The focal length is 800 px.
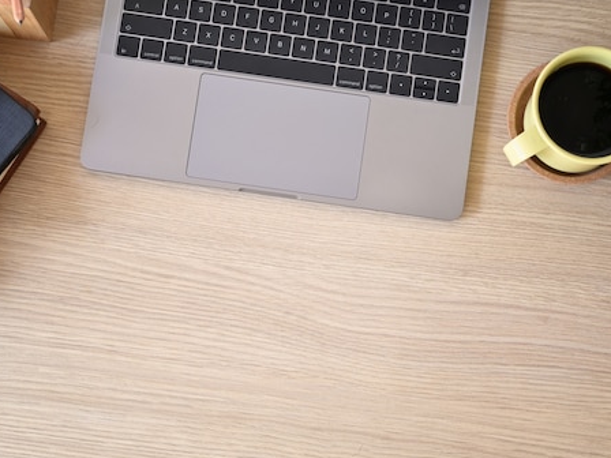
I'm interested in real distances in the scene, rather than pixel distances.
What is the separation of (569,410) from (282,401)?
290 millimetres

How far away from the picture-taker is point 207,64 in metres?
0.81

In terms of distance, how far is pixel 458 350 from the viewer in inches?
31.8

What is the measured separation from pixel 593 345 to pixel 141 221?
48 centimetres

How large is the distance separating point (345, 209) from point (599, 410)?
33 centimetres

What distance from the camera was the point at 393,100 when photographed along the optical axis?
812 mm

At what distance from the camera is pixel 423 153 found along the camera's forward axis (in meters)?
0.81

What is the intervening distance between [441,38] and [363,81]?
0.30 feet

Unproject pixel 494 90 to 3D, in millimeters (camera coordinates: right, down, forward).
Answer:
(197, -144, 830)

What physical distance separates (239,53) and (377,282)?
270 mm

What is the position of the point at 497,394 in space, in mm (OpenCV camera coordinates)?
(193, 167, 806)

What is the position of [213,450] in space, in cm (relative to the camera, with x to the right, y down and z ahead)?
(-9, 22, 79)

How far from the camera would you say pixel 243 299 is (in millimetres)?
805

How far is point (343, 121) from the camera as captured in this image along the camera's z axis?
81cm

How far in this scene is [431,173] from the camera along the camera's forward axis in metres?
0.81

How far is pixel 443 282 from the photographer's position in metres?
0.81

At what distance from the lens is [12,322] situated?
80 centimetres

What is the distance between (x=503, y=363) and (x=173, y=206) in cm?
37
